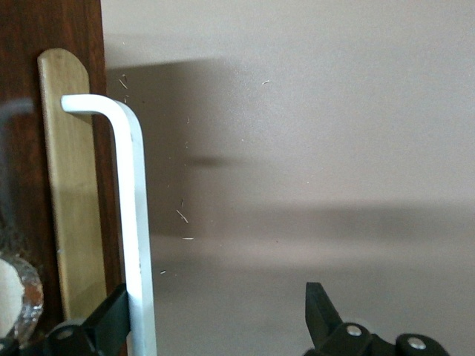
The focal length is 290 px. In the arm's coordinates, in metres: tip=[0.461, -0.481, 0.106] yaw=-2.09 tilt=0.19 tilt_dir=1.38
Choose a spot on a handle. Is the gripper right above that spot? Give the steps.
Handle: at (126, 126)
Spot straight below the gripper: (250, 228)
Error right in the picture ≈ -0.032 m
Error up in the picture ≈ 0.092 m
Picture right, in the arm's axes = (cos(yaw), sin(yaw)) = (cos(-2.09), sin(-2.09)) = (-0.496, -0.868)
Picture up, in the arm's axes = (-sin(yaw), cos(yaw)) = (0.868, -0.496)
Move = error right × picture right + error up × picture up = -0.032 × (-0.496, -0.868) + 0.092 × (0.868, -0.496) = (0.096, -0.018) m
Goal = tip + move = (0.461, -0.481) + (0.096, -0.018) = (0.557, -0.499) m
Length of the move = √(0.096² + (-0.018)²) = 0.098 m
Lined up (within 0.02 m)? 0.098 ≥ 0.02, so no
